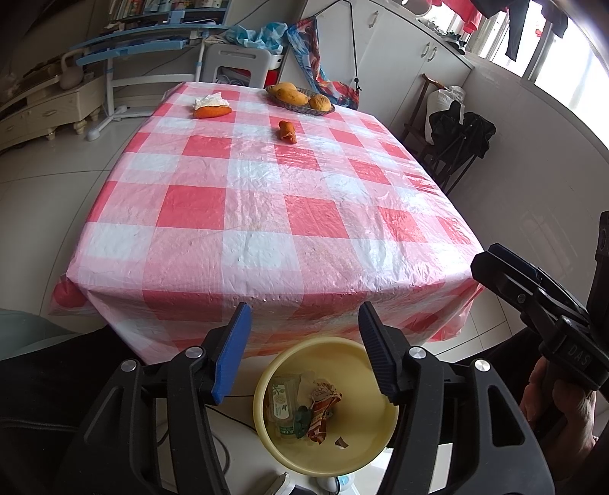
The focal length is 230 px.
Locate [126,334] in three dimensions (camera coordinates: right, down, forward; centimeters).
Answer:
(-16.3, 8.1, 16.1)

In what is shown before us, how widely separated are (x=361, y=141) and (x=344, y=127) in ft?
0.181

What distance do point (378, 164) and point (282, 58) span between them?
1.075 m

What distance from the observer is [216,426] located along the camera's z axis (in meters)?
0.382

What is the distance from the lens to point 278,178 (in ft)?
0.811

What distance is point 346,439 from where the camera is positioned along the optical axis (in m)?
0.318

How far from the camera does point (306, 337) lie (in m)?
0.302

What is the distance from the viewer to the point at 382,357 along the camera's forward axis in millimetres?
80

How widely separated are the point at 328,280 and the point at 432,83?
1.636 meters

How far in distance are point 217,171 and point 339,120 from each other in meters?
0.336

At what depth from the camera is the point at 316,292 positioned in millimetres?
172

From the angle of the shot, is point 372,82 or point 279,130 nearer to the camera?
point 279,130

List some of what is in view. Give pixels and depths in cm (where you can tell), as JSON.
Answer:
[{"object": "fruit basket", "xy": [301, 97], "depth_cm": 39.8}, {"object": "orange scrap", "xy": [288, 131], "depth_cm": 30.4}, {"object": "yellow bin", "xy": [327, 407]}]

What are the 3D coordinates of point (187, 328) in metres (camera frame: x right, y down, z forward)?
(-0.102, 0.072, 0.182)

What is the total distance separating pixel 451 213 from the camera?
0.332 m

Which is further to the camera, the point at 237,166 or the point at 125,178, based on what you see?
the point at 237,166

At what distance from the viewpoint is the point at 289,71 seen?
39.68 inches

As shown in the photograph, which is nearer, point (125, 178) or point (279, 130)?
point (125, 178)
